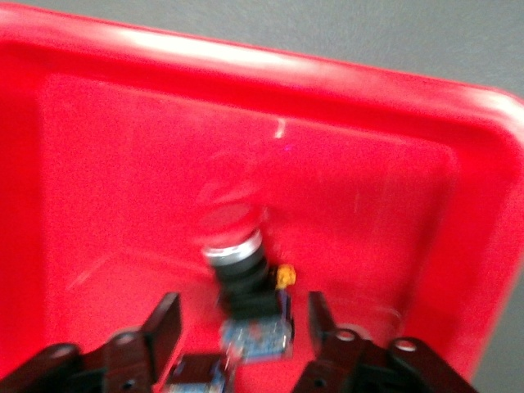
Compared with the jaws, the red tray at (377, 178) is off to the right.
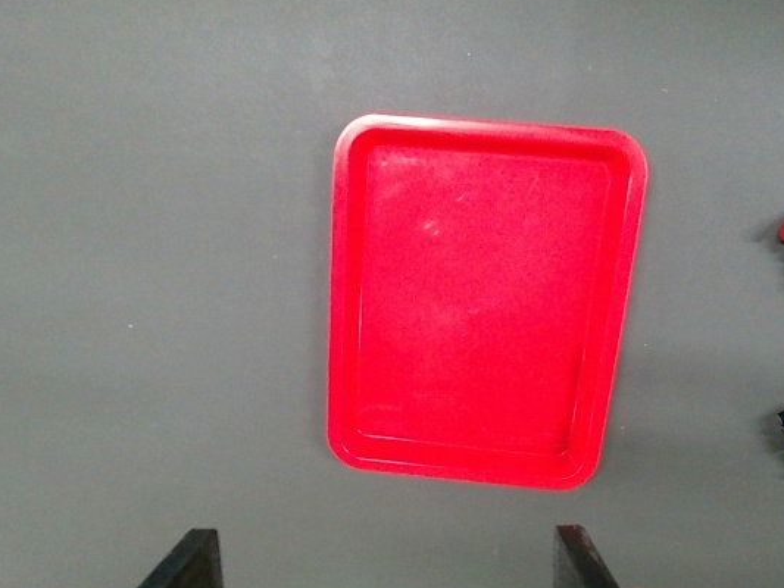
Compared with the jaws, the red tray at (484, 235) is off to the right.
